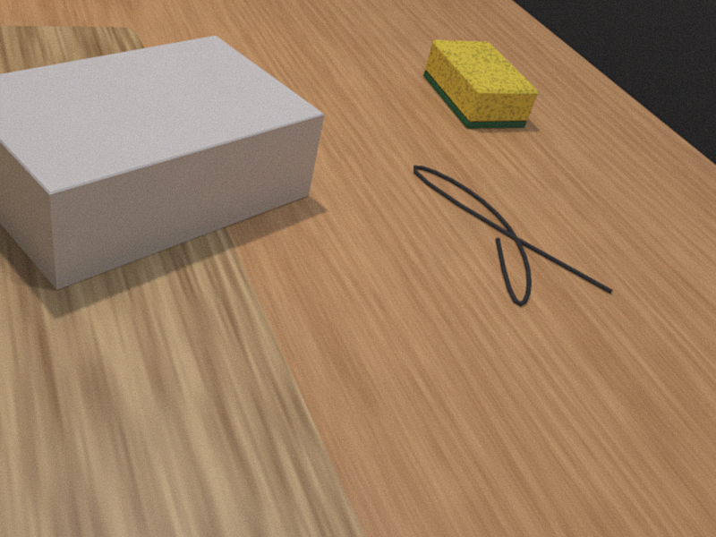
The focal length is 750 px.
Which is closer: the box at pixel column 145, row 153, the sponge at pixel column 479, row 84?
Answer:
box
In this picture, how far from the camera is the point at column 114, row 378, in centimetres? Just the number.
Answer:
34.3
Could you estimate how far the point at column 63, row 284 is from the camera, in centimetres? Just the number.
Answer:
37.7
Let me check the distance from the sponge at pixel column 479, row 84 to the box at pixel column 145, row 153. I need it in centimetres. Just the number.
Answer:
29.8
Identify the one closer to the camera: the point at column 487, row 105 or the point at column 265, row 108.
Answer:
point at column 265, row 108
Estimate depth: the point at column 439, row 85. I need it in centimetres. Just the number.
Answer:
62.5
